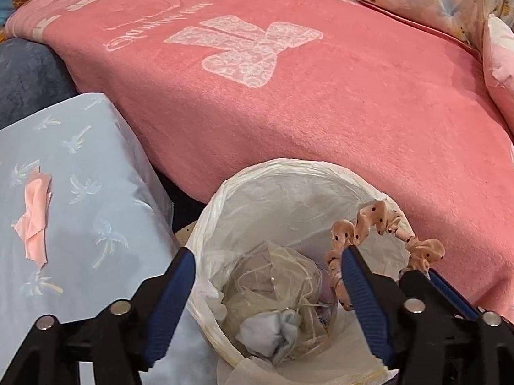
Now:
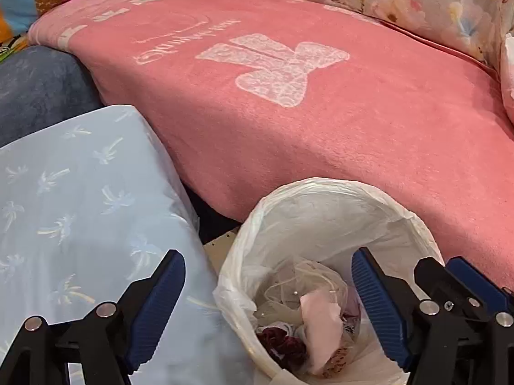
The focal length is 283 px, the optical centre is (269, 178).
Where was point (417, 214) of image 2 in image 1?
[389, 195]
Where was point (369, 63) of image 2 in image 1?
[344, 42]
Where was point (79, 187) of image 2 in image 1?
[48, 177]
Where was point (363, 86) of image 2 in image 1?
[336, 64]
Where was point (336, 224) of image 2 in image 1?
[306, 206]
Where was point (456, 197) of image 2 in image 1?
[432, 178]
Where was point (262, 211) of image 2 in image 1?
[224, 194]
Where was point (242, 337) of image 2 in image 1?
[201, 325]
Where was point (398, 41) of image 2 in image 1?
[376, 20]
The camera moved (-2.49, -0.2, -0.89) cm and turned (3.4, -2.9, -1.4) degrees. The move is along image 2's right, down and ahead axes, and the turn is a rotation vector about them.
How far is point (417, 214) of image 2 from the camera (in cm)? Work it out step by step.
Same point in image 1: (389, 195)
Lens distortion: too large to triangulate
Depth by eye ≈ 31.8 cm
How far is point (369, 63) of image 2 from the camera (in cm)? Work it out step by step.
Same point in image 1: (344, 42)
Lens distortion: too large to triangulate
Depth by eye ≈ 52.9 cm
